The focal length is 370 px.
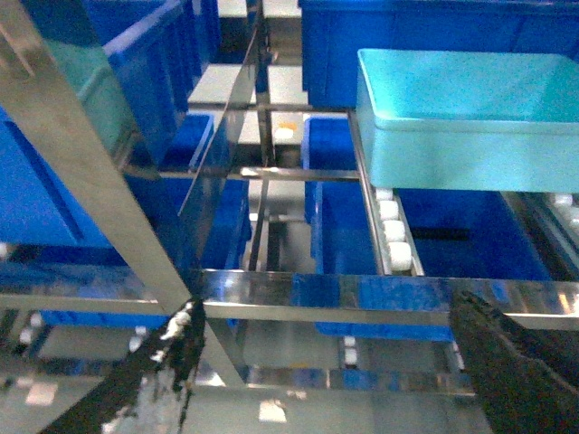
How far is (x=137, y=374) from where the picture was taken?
0.068m

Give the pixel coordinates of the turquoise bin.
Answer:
(470, 118)

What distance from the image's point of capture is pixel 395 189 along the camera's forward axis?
49.1 centimetres

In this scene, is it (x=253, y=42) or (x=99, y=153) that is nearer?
(x=99, y=153)

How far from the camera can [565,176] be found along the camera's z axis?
1.476ft

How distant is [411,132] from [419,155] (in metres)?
0.035

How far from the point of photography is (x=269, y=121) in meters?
0.995

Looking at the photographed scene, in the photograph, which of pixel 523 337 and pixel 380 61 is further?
pixel 380 61

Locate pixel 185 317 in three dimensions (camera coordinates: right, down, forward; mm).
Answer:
(-25, 22, 84)

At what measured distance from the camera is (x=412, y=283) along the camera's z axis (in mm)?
378

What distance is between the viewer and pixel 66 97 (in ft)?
0.517

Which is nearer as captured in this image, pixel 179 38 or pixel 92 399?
pixel 92 399

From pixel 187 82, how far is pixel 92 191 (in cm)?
47.7

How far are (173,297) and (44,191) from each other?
0.450 feet

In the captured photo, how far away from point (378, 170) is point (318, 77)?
0.854 feet

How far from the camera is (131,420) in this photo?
61 millimetres

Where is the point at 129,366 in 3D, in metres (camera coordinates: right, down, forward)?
(-0.032, 0.028, 0.070)

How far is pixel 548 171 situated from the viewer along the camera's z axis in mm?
445
